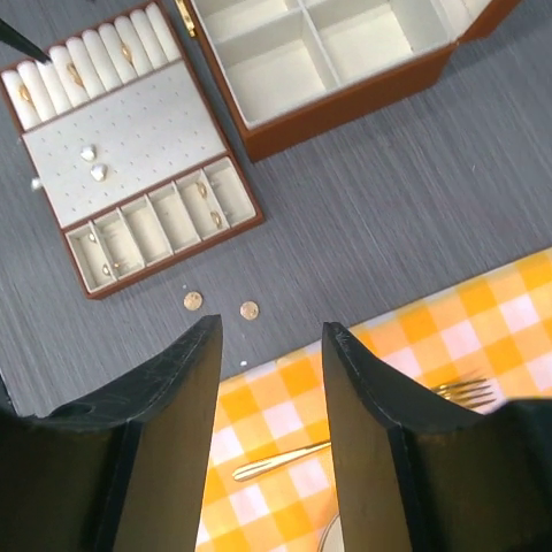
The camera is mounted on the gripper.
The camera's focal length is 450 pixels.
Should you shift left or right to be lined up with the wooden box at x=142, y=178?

Left.

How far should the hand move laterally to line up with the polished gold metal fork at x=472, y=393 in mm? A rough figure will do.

157 millimeters to the right.

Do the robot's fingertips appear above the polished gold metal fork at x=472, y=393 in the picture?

Yes.

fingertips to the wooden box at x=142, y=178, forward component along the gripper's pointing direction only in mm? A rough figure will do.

210 millimeters.

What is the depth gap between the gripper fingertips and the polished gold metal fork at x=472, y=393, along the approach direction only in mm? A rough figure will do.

75 millimeters.

